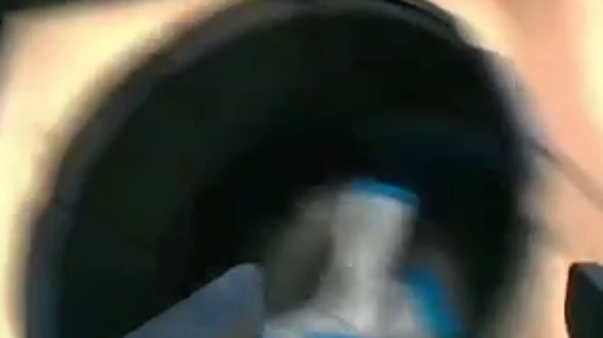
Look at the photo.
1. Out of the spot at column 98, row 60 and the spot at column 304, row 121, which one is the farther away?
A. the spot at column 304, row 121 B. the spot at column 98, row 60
B
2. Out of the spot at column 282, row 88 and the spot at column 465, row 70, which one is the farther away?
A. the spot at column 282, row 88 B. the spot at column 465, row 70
A
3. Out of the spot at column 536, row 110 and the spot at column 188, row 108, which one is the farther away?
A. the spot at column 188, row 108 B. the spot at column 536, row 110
B
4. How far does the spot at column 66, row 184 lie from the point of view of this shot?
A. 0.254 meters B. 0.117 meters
A
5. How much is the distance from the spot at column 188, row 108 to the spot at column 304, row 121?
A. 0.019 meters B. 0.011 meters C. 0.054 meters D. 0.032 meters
C
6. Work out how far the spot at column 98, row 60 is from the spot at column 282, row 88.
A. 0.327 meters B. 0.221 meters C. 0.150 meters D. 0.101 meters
B
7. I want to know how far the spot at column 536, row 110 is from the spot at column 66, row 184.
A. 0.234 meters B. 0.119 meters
A
